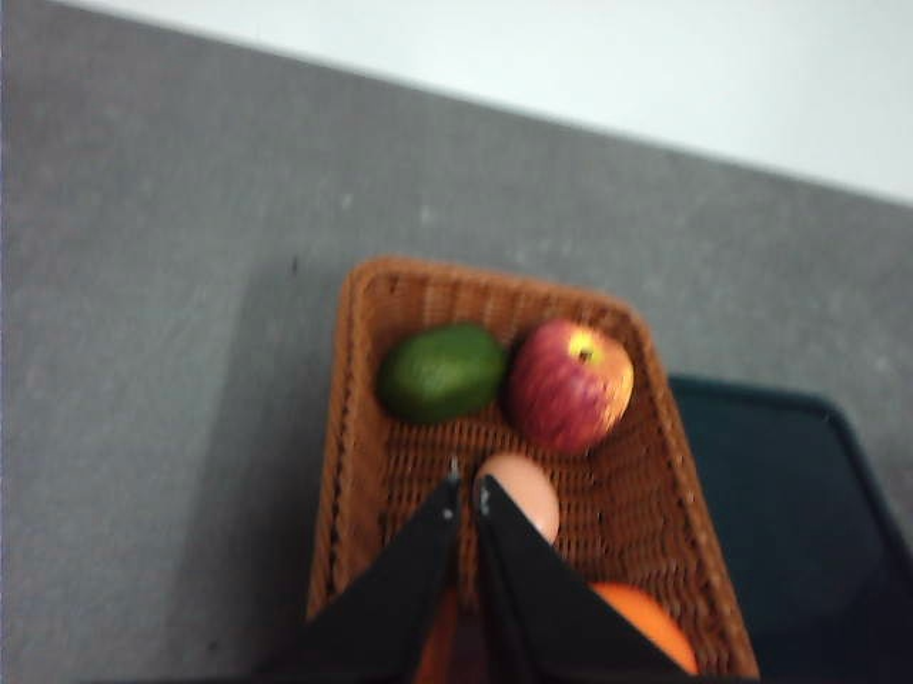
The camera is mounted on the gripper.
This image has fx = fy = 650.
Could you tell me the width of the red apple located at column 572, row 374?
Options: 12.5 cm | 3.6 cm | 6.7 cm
6.7 cm
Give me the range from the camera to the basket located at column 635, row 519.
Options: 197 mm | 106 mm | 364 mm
364 mm
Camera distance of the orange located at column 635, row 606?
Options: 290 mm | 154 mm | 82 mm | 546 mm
290 mm
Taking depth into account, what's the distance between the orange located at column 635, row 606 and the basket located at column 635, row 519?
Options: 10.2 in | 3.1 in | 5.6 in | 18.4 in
3.1 in
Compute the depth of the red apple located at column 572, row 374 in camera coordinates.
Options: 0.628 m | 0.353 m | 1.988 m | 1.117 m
0.353 m
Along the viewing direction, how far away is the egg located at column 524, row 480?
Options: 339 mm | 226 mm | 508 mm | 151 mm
339 mm
